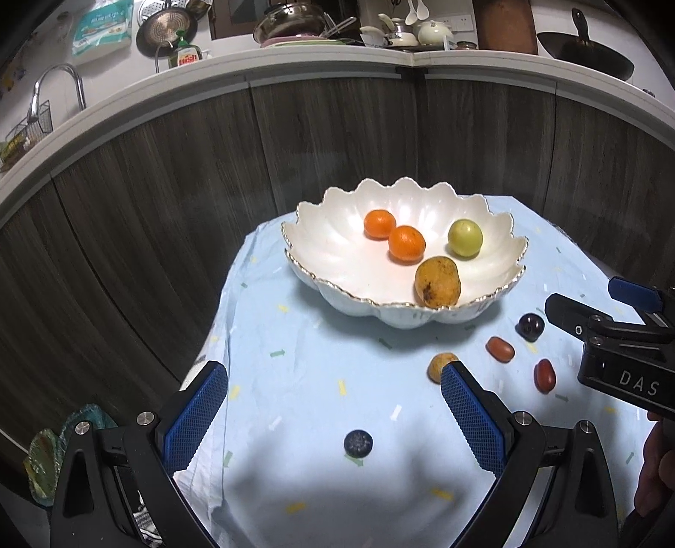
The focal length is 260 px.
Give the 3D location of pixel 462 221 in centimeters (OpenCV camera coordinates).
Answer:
(15.7, -6.7, 30.0)

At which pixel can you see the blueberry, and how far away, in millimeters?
(358, 442), 156 millimeters

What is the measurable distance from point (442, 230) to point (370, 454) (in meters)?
0.313

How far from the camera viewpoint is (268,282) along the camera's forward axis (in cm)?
32.1

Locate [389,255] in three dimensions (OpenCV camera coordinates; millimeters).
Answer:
(67, -24, 336)

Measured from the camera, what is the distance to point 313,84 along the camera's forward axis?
0.433 metres

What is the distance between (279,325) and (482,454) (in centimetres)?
23.1

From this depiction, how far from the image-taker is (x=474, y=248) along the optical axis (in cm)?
29.7

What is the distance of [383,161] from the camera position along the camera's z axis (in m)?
0.628

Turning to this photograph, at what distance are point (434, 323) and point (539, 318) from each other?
0.115m

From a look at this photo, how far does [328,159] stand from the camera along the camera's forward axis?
54.0 centimetres

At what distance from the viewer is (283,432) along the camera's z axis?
0.174 metres

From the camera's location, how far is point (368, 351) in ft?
0.759

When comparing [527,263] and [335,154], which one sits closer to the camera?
[527,263]

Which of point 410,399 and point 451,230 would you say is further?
point 451,230

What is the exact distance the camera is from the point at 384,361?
22.1 centimetres

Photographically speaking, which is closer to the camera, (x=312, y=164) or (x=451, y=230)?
(x=451, y=230)

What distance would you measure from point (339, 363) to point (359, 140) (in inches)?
20.40
